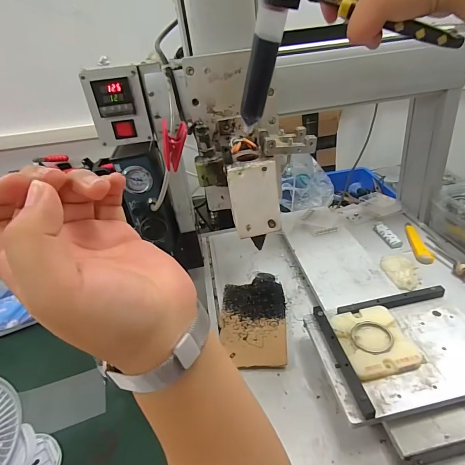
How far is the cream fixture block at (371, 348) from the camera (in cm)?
39.7
